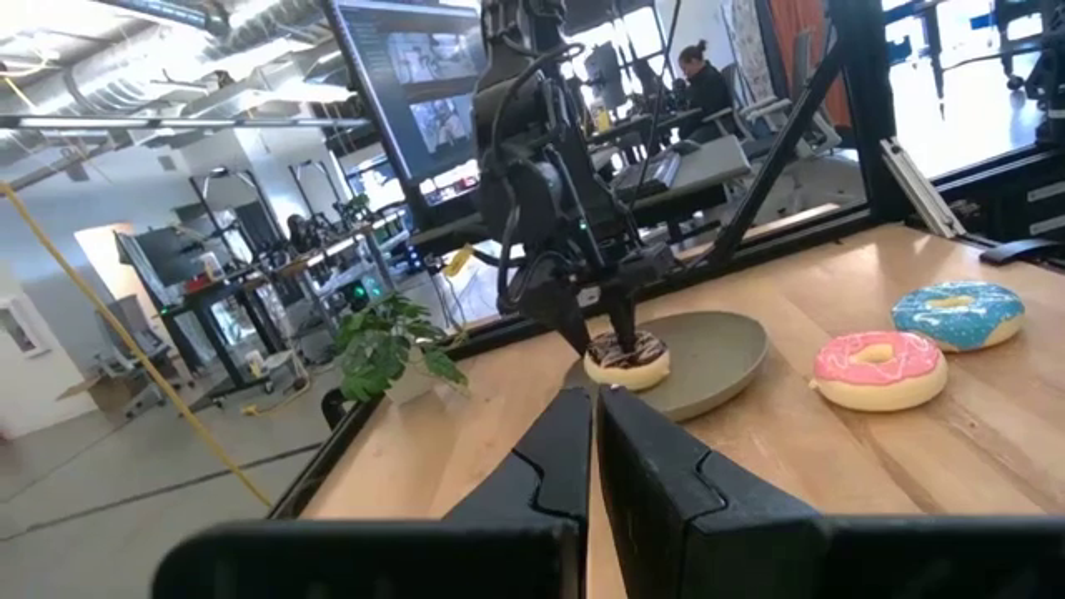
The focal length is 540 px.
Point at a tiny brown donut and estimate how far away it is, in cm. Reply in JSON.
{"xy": [638, 368], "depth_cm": 49.2}
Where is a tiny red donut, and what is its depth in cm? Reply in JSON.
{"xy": [877, 366], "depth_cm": 37.6}
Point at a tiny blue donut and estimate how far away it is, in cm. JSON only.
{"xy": [967, 313], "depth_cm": 39.8}
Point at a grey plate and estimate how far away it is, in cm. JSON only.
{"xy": [716, 340], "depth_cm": 53.3}
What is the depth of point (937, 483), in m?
0.297
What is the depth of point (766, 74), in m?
3.757
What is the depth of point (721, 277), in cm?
71.9
